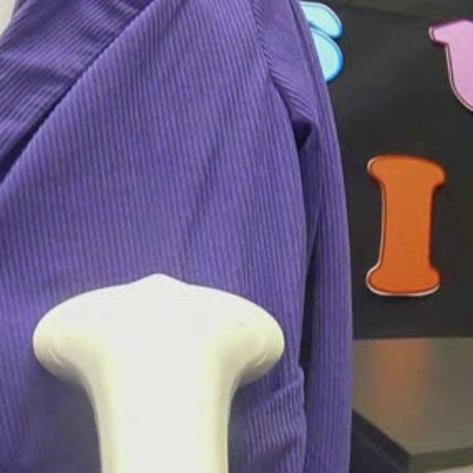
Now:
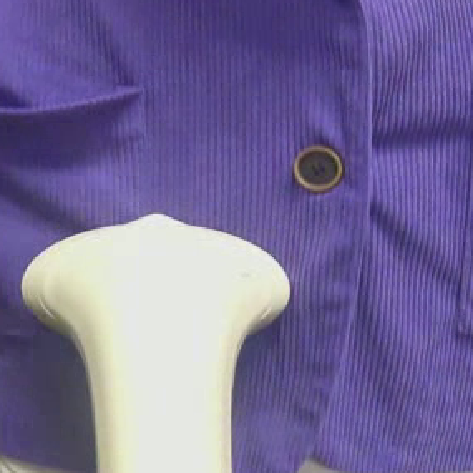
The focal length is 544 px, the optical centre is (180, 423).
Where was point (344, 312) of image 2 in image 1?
out of view
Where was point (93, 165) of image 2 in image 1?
out of view
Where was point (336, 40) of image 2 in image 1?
out of view
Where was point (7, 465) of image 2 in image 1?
out of view
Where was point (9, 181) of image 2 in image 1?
out of view
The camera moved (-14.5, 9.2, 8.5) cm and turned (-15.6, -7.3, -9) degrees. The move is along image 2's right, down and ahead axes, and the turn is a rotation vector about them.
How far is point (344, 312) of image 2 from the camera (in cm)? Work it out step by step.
In image 1: out of view, so can't triangulate
Depth by eye ≈ 24.6 cm
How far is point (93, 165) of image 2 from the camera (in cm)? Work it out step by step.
In image 1: out of view, so can't triangulate
Depth by eye ≈ 23.1 cm
